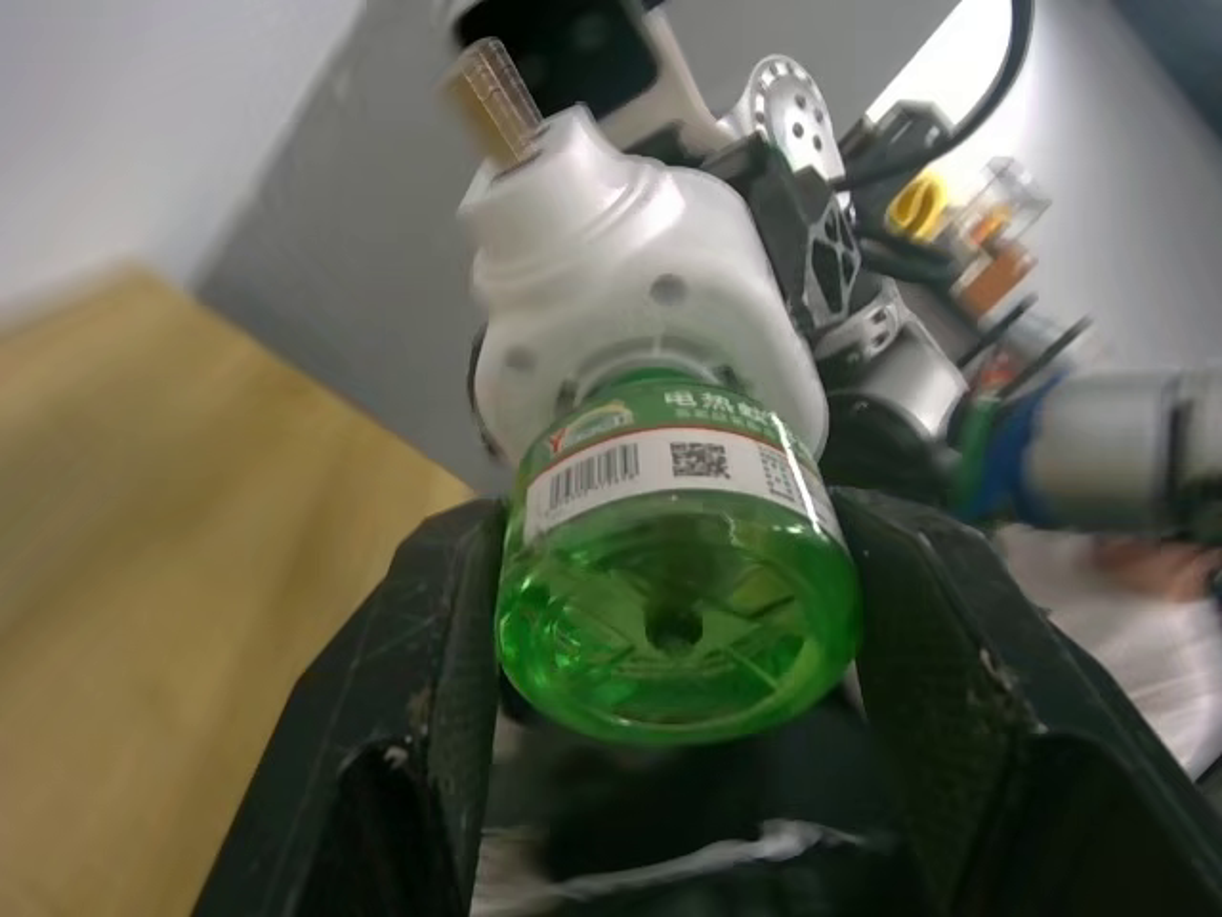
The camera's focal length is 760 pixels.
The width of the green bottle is 0.04 m.
